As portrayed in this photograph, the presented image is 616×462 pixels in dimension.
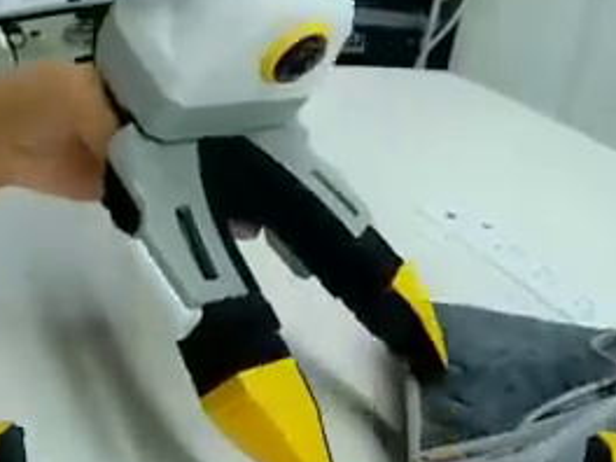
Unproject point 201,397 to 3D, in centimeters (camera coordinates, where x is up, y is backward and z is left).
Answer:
(-4.9, -13.6, 3.1)

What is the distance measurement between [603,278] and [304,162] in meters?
0.325

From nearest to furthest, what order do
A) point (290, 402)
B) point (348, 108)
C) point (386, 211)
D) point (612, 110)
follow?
point (290, 402) < point (386, 211) < point (348, 108) < point (612, 110)

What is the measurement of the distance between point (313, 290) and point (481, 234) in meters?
0.183

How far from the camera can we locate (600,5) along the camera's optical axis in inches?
78.12

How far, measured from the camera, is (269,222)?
0.216 meters

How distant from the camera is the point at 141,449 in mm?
191

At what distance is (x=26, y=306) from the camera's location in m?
0.247

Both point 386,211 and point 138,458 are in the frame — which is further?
point 386,211

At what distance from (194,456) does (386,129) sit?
1.639 feet

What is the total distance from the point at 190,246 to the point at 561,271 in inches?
13.68

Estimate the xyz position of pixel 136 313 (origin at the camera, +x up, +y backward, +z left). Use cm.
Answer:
(-4.7, -26.4, 9.6)

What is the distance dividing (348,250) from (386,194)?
0.819ft

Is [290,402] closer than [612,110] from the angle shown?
Yes

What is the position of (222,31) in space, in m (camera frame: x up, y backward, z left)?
(0.061, -0.141, 0.026)

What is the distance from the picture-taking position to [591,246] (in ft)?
1.431

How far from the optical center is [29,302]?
250 mm

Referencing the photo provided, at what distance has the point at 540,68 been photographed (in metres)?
2.311

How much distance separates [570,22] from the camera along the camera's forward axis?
212.3 cm

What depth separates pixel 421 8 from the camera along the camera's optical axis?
264.5cm

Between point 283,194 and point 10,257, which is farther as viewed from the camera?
point 10,257

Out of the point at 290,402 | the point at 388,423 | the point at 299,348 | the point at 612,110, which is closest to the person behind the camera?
the point at 290,402

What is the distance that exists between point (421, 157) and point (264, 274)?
0.980 ft
